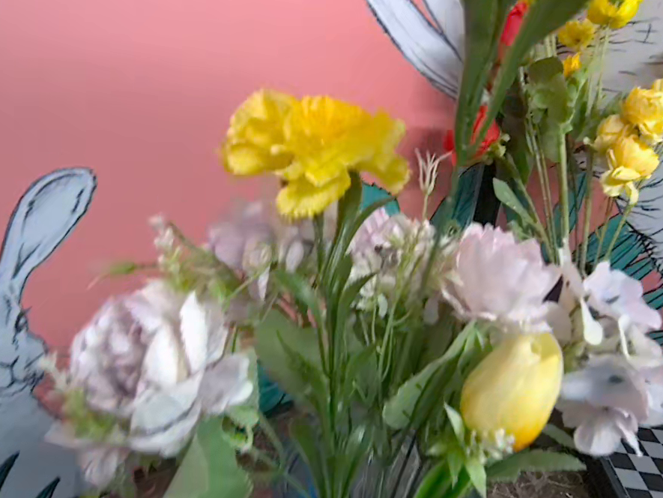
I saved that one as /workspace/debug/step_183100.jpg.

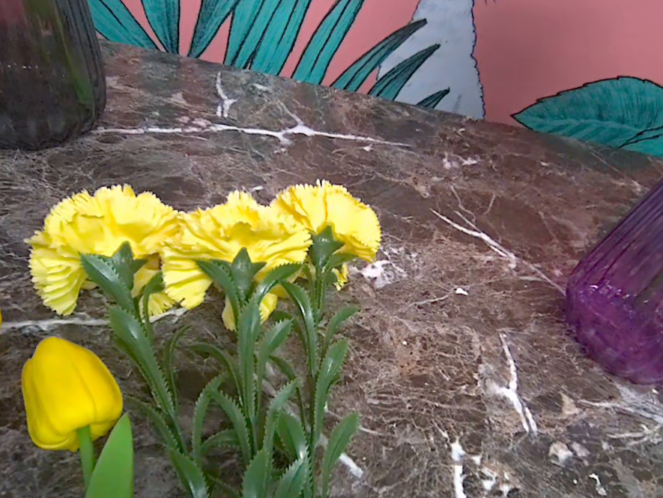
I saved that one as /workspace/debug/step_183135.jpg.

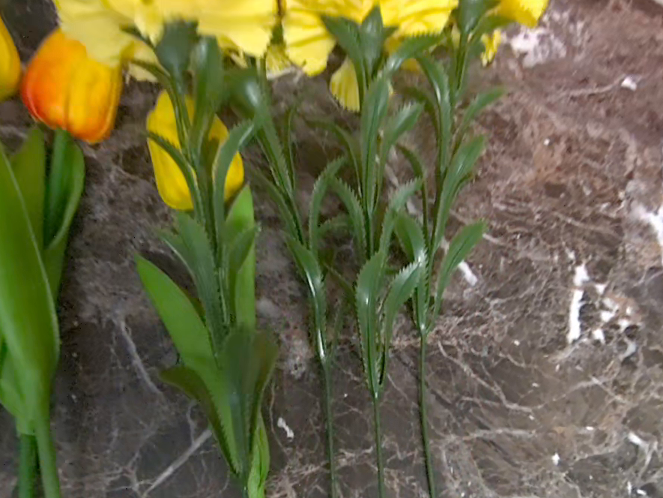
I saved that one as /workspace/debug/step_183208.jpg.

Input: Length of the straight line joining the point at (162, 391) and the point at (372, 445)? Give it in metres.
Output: 0.089
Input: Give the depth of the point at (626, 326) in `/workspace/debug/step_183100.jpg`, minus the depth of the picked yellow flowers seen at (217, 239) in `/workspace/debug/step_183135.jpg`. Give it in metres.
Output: -0.058
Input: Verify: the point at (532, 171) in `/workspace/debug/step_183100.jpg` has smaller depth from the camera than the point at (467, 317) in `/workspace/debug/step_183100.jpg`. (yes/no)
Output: No.
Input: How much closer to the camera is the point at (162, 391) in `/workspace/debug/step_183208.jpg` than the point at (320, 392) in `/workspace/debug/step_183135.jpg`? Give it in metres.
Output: 0.039
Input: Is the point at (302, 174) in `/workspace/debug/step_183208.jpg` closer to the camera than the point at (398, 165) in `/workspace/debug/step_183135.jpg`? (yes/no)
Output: Yes.
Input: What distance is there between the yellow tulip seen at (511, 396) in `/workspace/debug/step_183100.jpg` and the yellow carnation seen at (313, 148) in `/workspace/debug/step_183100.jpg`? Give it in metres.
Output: 0.107
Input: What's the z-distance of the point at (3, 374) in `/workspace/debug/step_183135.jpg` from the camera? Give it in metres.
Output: 0.248
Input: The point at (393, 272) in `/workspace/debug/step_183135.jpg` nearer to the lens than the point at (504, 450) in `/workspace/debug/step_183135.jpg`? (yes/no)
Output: No.
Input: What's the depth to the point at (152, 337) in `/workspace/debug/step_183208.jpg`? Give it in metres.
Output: 0.217
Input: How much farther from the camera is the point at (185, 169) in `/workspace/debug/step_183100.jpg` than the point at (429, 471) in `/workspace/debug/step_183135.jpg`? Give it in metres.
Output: 0.244
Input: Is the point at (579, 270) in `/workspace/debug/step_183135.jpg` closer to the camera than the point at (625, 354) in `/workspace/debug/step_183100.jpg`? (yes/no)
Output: No.
